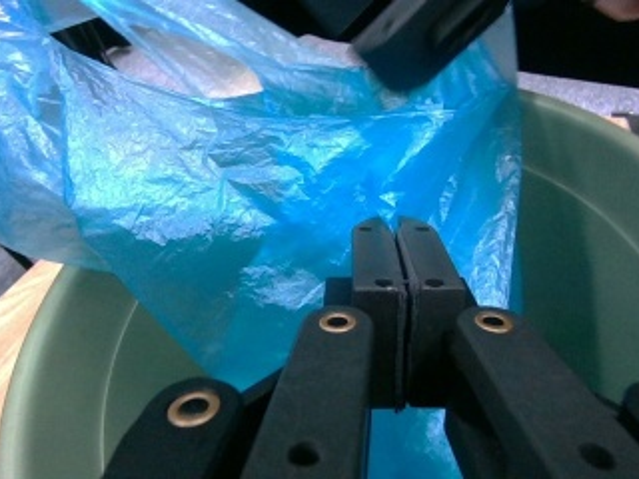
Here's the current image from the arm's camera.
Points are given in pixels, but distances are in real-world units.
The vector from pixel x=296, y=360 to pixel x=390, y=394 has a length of 2.9cm.
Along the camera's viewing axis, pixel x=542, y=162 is 17.7cm out.
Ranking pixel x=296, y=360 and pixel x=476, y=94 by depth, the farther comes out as pixel x=476, y=94.
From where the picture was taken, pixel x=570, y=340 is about 18.7cm away.
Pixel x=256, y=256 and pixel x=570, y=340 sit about 15.0cm from each other.
